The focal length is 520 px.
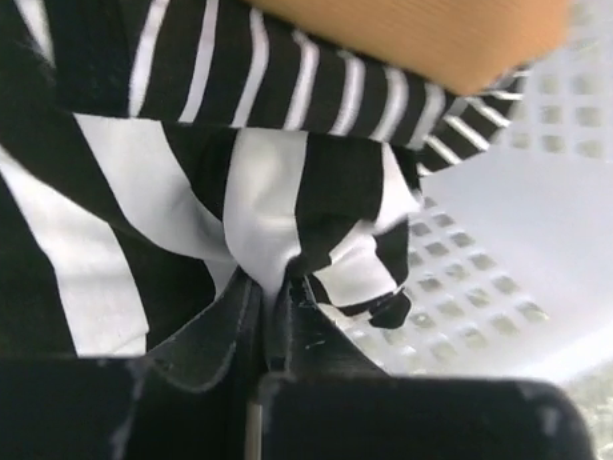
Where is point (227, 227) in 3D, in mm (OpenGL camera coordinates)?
(-19, 1, -126)

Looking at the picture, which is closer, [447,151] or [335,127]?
[335,127]

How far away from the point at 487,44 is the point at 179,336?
3.23 inches

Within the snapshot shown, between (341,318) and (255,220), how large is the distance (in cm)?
4.0

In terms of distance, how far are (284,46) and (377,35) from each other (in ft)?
0.063

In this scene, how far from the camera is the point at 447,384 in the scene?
33 millimetres

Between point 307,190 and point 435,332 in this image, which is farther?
point 435,332

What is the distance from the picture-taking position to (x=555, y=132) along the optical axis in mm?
166

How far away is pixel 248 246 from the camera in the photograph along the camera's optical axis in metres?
0.124

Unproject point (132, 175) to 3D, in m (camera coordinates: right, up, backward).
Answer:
(-0.044, 0.014, -0.129)

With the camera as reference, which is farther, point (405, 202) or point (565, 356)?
point (565, 356)

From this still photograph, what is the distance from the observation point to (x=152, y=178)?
0.428ft

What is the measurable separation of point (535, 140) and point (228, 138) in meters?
0.106

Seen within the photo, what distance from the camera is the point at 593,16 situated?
0.139 m

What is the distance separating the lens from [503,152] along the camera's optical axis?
18.6cm

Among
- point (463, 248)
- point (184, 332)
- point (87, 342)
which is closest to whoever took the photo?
point (184, 332)

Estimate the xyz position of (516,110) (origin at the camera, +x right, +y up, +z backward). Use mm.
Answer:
(70, 40, -173)

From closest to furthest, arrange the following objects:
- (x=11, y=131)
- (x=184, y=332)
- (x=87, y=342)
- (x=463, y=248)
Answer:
(x=184, y=332), (x=11, y=131), (x=87, y=342), (x=463, y=248)

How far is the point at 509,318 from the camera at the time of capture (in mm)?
163

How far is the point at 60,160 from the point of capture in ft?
0.409

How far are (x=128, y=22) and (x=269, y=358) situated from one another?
0.203ft

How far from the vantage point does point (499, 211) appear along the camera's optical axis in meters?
0.187

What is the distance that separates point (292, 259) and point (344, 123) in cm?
3.6
